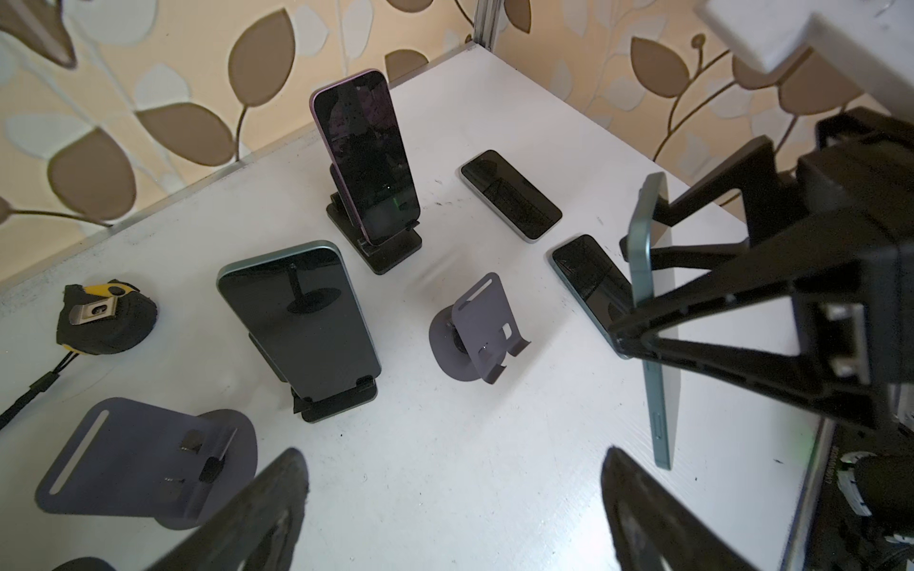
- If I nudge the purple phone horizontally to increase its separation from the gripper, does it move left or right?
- left
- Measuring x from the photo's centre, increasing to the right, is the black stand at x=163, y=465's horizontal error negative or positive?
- negative
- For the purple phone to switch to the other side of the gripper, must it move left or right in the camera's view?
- right
